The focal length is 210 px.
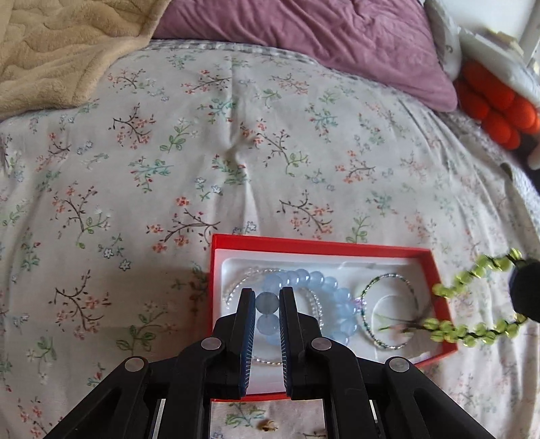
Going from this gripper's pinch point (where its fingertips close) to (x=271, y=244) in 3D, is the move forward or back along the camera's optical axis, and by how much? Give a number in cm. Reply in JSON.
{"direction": "forward", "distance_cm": 2.0}

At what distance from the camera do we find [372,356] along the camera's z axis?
0.14 metres

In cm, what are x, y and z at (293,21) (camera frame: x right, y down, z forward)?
(4.7, -42.2, 37.4)

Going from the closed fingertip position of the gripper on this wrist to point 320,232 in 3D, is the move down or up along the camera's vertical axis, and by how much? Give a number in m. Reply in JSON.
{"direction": "up", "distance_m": 0.029}

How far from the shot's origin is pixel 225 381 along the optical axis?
2.50 inches

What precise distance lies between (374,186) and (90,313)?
0.31m

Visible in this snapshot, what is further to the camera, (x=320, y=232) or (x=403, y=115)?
(x=403, y=115)

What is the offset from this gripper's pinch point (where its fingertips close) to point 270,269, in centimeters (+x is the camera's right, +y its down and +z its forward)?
(0.1, -0.8, 2.4)

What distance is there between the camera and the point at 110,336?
130 mm

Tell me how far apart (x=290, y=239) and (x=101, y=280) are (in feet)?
0.47

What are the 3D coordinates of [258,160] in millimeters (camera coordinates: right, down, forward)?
(-12, -69, 250)

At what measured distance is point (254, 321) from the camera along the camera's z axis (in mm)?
99

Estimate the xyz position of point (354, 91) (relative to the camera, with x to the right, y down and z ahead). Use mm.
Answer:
(138, -223, 344)

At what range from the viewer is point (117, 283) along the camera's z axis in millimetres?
153

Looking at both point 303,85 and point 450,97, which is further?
point 450,97

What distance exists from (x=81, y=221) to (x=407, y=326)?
11.17 inches

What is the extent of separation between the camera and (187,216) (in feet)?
0.64

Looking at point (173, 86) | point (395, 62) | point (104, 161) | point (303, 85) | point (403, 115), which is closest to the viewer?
point (104, 161)

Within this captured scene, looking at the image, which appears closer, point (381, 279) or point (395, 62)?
point (381, 279)

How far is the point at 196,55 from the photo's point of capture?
29.1 centimetres

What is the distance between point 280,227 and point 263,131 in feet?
0.38

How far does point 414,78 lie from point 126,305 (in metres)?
0.71

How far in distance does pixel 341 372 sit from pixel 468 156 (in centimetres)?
53.6

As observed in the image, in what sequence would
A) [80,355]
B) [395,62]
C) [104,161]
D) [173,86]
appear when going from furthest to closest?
[395,62] > [173,86] > [104,161] > [80,355]

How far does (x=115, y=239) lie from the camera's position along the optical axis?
0.557 feet

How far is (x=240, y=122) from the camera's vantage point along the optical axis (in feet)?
0.84

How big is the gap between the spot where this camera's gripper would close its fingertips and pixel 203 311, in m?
0.06
